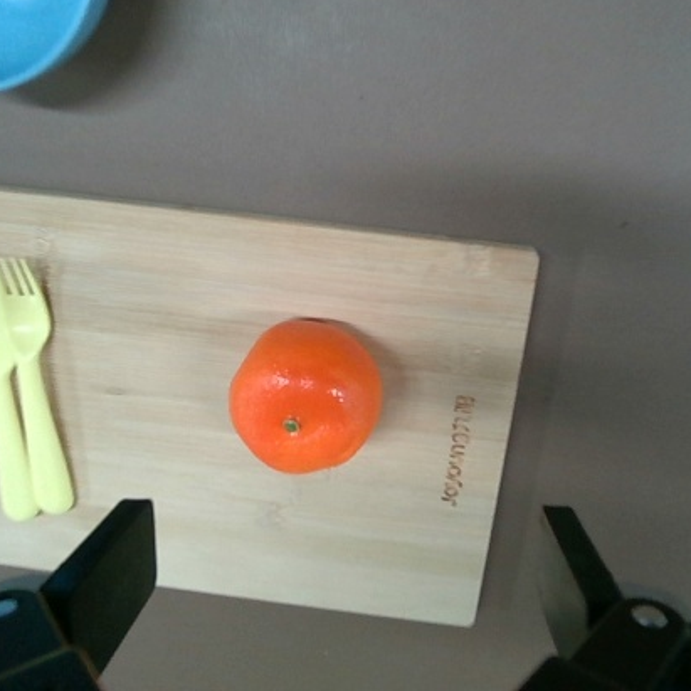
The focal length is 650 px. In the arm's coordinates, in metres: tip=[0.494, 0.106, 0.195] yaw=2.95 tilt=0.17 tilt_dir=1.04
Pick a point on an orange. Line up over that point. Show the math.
Orange: at (306, 389)
Spot straight below the gripper: (388, 324)
Offset right in the picture ≈ -0.035 m
Offset up in the picture ≈ -0.015 m
Picture right, in the arm's axes = (cos(yaw), sin(yaw)) = (cos(2.95), sin(2.95)) = (-0.982, 0.190)
Picture up, in the arm's axes = (-sin(yaw), cos(yaw)) = (-0.190, -0.982)
Move = offset right × picture right + offset up × picture up = -0.035 × (-0.982, 0.190) + (-0.015) × (-0.190, -0.982) = (0.037, 0.008) m
Goal = tip + move = (0.494, 0.106) + (0.037, 0.008) = (0.531, 0.114) m
Length of the move = √(0.037² + 0.008²) = 0.038 m
Already lined up (within 0.02 m)? 0.038 ≥ 0.02, so no
